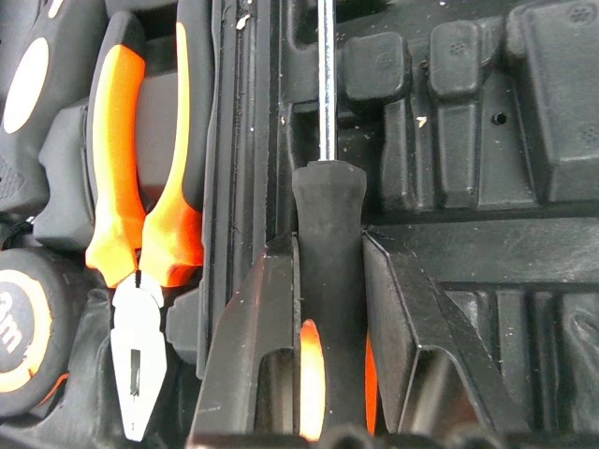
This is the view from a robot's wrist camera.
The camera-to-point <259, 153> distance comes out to 4.0 inches.
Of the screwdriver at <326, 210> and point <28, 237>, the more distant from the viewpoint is point <28, 237>.
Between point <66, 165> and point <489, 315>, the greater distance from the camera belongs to point <66, 165>.
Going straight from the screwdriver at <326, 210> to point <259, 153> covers 1.2 inches.
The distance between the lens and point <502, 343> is 3.7 inches.
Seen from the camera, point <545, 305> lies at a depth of 3.6 inches.
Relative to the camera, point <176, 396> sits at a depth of 4.5 inches.
